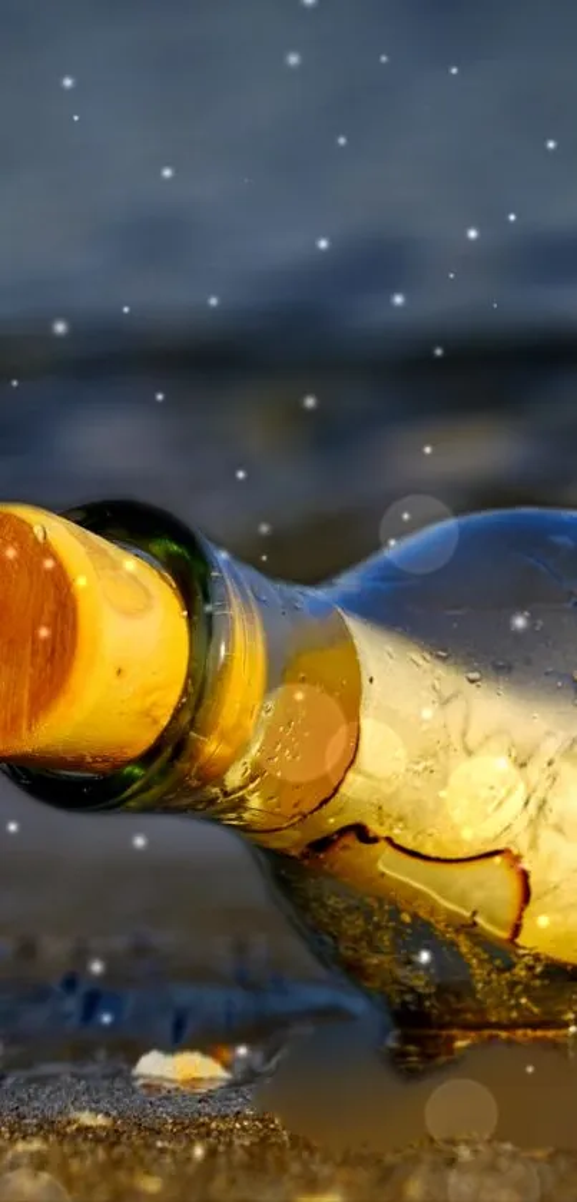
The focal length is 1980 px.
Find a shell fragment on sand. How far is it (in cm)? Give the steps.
Pixel: (181, 1070)
Opposite edges: (133, 1069), (231, 1076)
Size in pixels = √((231 - 133)² + (1076 - 1069)²) = 98 px
True size ≈ 1.4 cm
Depth = focal length · true size / size in pixels = 1980 · 1.4 / 98 = 28.3 cm
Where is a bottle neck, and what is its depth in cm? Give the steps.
Pixel: (271, 701)
Opposite edges: (268, 833), (277, 583)
Size in pixels = √((277 - 268)² + (833 - 583)²) = 250 px
True size ≈ 2.7 cm
Depth = focal length · true size / size in pixels = 1980 · 2.7 / 250 = 21.4 cm
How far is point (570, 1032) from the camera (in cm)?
26.3
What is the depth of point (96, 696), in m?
0.192
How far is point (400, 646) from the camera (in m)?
0.230
